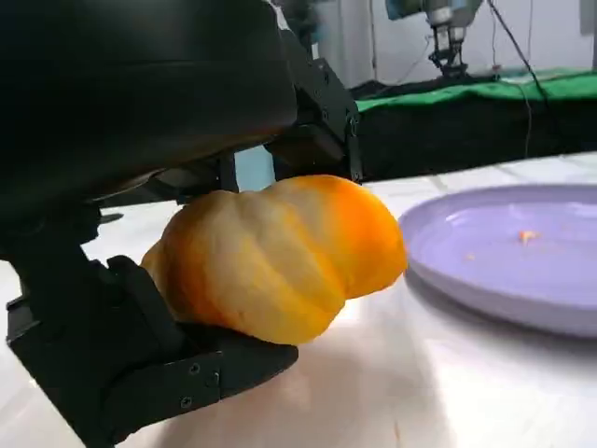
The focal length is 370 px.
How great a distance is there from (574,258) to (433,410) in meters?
0.152

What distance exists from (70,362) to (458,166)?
80.9cm

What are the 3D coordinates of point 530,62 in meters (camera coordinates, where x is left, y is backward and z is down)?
(-1.165, -1.866, -0.843)

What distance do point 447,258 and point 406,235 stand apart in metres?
0.030

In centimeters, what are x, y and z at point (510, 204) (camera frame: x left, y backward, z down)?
(-16.7, -29.5, -1.7)

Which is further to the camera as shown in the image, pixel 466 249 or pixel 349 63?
pixel 349 63

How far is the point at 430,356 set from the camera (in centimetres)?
16.2

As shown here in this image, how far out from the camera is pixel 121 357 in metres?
0.079

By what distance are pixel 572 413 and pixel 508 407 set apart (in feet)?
0.063

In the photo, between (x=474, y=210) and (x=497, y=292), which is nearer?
(x=497, y=292)

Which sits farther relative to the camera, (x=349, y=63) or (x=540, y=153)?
(x=349, y=63)

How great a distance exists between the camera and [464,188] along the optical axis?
16.83 inches

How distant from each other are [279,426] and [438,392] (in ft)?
0.205

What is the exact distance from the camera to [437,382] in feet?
0.481

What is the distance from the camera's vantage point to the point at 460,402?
0.443ft

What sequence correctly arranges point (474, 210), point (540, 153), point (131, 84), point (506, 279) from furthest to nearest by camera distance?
point (540, 153)
point (474, 210)
point (506, 279)
point (131, 84)

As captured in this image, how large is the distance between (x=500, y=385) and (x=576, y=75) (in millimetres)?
848

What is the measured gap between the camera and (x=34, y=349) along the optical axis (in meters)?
0.071

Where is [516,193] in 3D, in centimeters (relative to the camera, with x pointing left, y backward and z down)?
(-17.3, -29.7, -2.6)

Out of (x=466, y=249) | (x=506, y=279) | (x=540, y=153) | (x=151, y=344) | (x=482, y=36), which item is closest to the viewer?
(x=151, y=344)

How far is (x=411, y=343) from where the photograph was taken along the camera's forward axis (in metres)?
0.172

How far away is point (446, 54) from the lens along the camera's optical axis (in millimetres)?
1140

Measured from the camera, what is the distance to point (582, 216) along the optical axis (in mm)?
268
